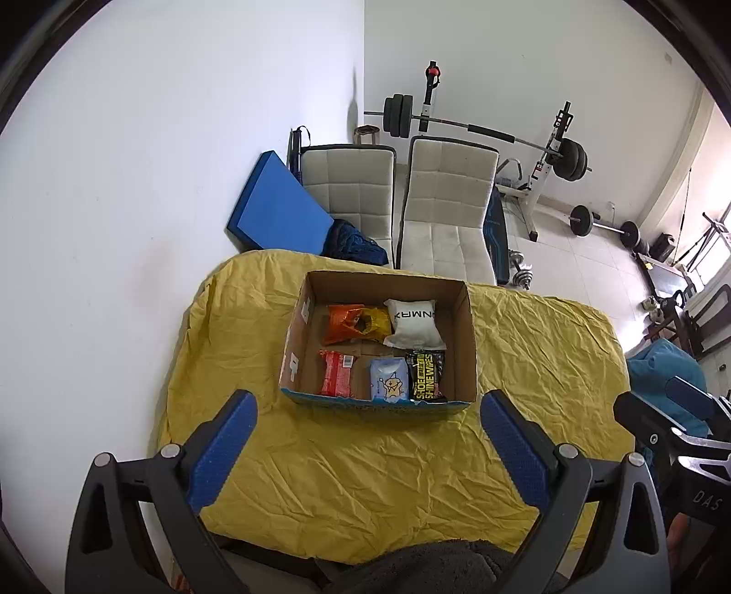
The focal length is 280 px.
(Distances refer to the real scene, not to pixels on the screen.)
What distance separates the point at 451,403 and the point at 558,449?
0.37 m

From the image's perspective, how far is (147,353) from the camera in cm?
43.5

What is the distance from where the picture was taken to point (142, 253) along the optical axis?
1.274 feet

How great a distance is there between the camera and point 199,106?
398mm

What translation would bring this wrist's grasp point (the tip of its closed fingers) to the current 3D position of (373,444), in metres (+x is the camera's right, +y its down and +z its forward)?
(0.011, 0.216, 0.352)

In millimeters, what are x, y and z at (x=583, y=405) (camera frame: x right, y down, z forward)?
(514, 228, 494)

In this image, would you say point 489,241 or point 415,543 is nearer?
point 415,543

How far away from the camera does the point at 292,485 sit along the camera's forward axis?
1.387 feet

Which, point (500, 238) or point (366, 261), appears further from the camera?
point (500, 238)

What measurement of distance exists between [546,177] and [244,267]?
6.957 feet

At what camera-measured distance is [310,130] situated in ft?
3.32

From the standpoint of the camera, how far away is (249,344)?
570 millimetres

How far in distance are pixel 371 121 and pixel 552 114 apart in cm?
144.2

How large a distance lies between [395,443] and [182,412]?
444 millimetres

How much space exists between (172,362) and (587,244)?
9.316ft

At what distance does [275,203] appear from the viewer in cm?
76.7

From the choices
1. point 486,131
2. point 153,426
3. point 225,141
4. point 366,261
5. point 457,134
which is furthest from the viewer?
point 457,134

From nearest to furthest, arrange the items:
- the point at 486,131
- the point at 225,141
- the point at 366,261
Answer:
the point at 225,141
the point at 366,261
the point at 486,131

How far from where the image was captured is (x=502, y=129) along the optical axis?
5.380 ft

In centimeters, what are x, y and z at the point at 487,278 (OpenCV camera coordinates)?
(48.9, -13.1, 107.1)

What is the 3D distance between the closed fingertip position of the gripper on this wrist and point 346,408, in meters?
0.40

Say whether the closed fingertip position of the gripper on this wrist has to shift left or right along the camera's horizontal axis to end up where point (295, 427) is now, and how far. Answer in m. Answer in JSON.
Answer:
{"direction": "left", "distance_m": 0.137}

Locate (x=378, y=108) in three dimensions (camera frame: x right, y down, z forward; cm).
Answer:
(8.3, -157.1, 176.5)

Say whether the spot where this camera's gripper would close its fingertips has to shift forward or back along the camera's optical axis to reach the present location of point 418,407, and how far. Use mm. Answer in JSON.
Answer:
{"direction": "forward", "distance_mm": 312}

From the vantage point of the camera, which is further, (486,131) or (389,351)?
(486,131)

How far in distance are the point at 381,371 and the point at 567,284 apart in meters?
1.78

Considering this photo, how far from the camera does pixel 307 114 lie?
36.45 inches
